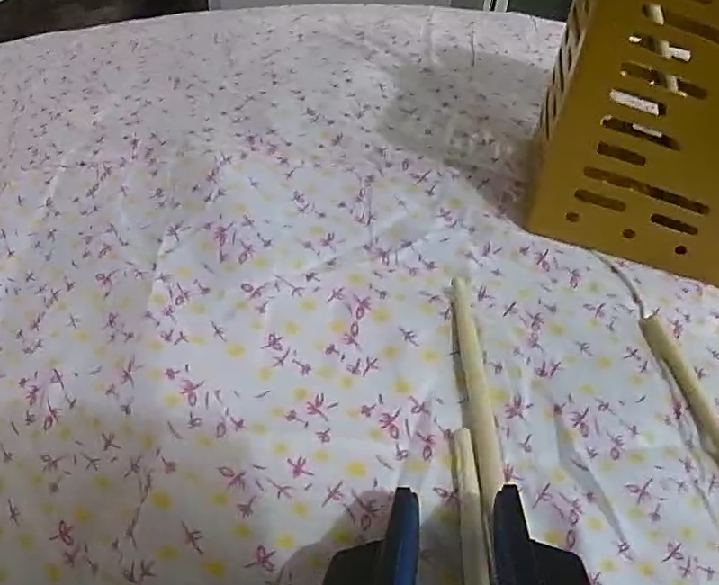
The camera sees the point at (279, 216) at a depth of 20.0 cm.
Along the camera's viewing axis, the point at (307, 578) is 11.8 cm out.
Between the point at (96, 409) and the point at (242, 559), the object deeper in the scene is the point at (96, 409).
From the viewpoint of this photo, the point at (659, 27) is 13.6 cm away.
